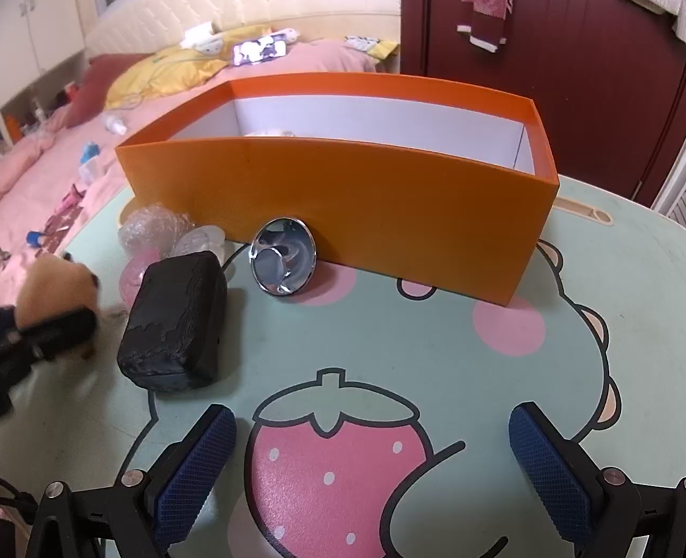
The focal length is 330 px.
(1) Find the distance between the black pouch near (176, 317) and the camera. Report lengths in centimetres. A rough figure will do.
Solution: About 11 cm
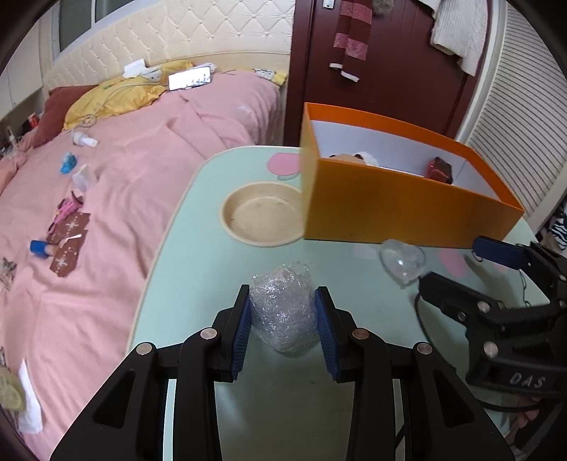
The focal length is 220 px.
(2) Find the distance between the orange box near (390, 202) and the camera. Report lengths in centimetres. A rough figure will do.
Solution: About 12 cm
